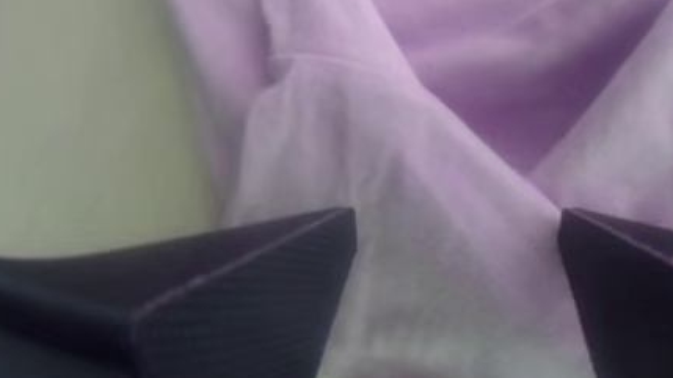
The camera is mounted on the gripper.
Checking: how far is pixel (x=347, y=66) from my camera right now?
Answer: Depth: 0.126 meters.
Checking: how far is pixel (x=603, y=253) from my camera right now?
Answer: Depth: 0.080 meters.
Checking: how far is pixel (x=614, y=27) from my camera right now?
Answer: Depth: 0.108 meters.
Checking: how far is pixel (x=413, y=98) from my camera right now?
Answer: Depth: 0.121 meters.
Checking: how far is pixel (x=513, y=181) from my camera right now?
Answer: Depth: 0.111 meters.
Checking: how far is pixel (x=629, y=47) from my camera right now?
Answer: Depth: 0.107 meters.
